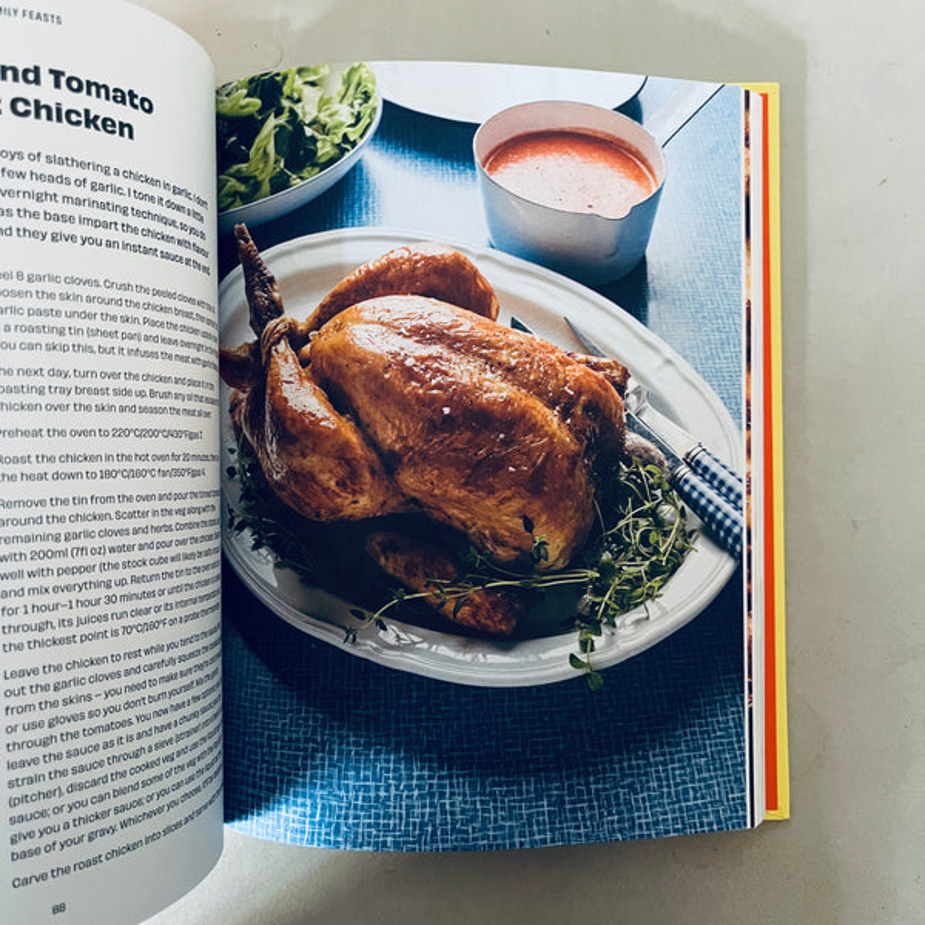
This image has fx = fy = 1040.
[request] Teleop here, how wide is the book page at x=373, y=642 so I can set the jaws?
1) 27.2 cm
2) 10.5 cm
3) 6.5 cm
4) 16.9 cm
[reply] 4) 16.9 cm
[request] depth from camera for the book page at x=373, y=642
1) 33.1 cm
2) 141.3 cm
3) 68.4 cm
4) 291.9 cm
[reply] 1) 33.1 cm
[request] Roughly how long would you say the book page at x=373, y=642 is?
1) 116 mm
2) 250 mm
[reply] 2) 250 mm
